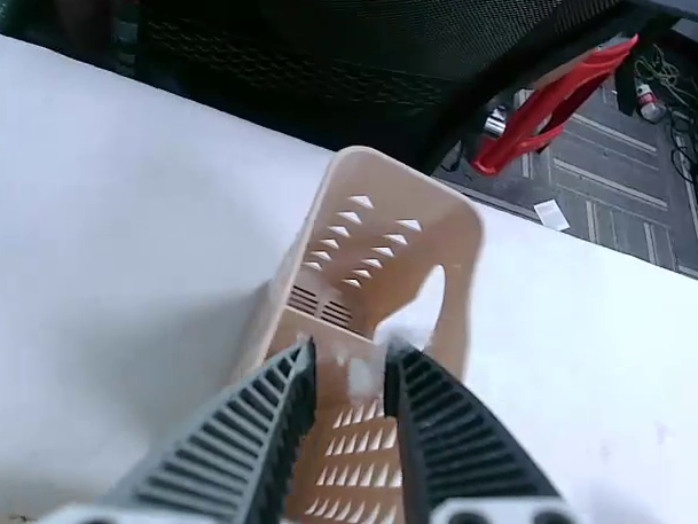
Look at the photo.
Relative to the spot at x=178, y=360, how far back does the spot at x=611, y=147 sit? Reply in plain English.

The spot at x=611, y=147 sits 1.475 meters further back.

